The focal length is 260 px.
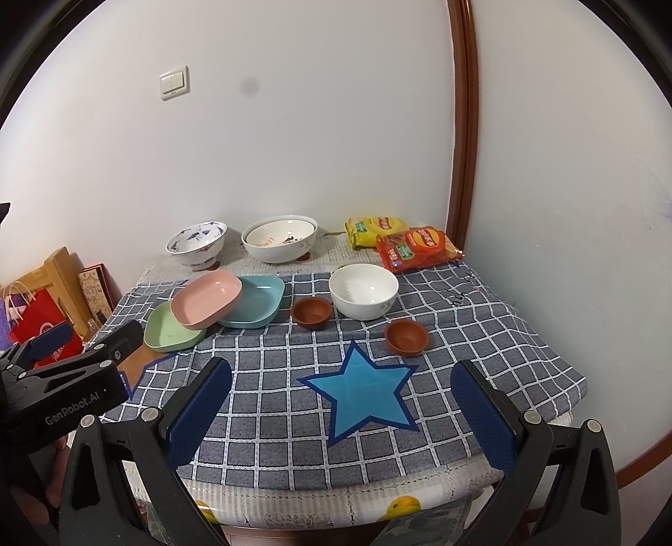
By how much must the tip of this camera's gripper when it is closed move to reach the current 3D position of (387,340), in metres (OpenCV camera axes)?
(0.069, 0.045, 0.250)

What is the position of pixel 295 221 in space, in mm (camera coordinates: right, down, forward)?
(-126, -179, 699)

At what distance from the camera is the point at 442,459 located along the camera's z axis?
24.4 centimetres

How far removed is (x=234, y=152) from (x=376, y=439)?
0.714 metres

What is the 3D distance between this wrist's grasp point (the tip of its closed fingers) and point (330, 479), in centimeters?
21.5

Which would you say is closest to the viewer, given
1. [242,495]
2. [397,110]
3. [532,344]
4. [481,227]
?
[242,495]

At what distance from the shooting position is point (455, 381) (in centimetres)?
10.5

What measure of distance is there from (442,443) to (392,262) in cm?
37.1

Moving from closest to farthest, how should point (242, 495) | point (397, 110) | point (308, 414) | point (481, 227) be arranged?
point (242, 495) → point (308, 414) → point (397, 110) → point (481, 227)

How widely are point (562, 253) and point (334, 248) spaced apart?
0.557 meters

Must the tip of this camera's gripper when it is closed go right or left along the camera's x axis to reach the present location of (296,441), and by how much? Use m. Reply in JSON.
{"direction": "left", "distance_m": 0.056}

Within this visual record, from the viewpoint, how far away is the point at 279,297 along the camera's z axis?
0.501 meters

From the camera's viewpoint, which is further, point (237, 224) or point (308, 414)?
point (237, 224)

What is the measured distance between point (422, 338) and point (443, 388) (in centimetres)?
8.9

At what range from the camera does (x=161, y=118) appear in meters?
0.479

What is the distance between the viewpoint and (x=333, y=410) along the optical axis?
0.315m

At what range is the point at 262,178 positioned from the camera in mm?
646

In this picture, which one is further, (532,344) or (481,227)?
(481,227)

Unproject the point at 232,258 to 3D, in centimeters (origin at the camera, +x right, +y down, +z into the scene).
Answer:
(-29.4, -7.5, 65.7)

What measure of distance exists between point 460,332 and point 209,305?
0.464 metres

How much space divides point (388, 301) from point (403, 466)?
25.2 centimetres

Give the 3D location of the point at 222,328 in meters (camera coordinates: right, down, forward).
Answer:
(-0.216, 0.077, 0.435)

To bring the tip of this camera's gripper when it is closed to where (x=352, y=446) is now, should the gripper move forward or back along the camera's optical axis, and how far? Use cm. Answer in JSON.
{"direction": "forward", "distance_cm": 14.4}

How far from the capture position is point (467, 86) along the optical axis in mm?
503

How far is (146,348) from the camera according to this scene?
38.1cm

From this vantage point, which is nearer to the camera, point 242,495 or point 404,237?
point 242,495

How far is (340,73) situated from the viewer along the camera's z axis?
0.507 metres
